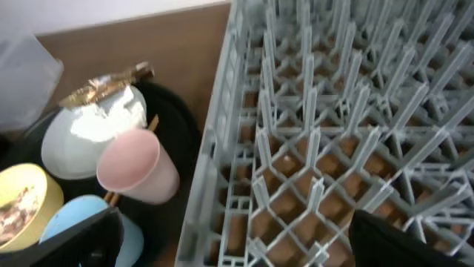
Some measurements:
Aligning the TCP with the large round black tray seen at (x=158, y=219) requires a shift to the left.
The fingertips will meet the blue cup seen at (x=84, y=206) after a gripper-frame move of 0.16 m left, 0.11 m down and 0.13 m forward.
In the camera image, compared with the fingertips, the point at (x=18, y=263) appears lower.
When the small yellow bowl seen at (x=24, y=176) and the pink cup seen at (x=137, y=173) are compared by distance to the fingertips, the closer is the pink cup.
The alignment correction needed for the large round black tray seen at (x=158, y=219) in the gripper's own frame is 0.10 m left and 0.17 m down.
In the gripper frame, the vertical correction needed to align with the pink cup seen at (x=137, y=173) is 0.10 m down.
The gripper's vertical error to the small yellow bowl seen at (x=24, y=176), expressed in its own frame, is 0.14 m down.
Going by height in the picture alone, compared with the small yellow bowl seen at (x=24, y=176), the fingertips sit lower.
